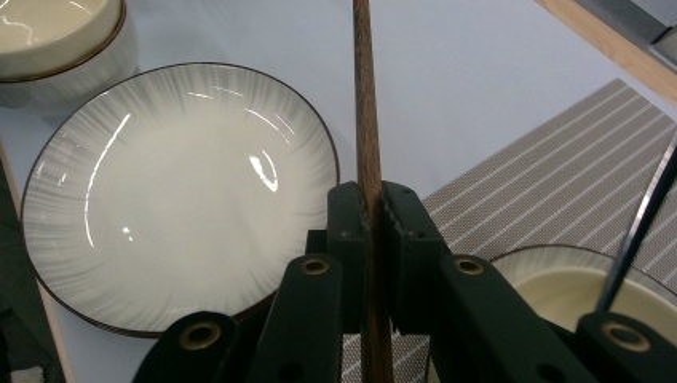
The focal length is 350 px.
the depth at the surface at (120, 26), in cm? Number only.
22.6
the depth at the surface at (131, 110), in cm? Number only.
24.0
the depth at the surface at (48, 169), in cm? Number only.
20.8
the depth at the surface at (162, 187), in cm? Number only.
23.3
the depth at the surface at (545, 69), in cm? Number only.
32.9
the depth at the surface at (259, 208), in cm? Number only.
23.0
